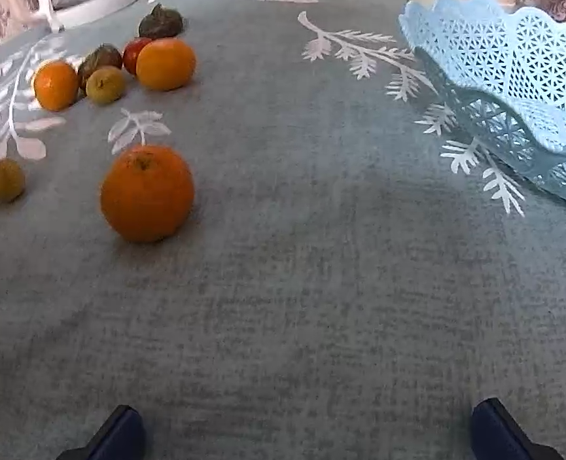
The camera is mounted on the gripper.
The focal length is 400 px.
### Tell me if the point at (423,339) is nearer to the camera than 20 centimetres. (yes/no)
yes

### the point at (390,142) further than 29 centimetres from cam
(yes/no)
no

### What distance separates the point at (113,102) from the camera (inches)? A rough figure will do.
It's roughly 10 inches from the lens.

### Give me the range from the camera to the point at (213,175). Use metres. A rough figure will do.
The camera is 0.18 metres from the point at (213,175).

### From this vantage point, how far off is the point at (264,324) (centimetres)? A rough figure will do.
13 centimetres from the camera.

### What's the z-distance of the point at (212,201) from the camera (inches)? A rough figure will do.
Estimated at 7 inches.

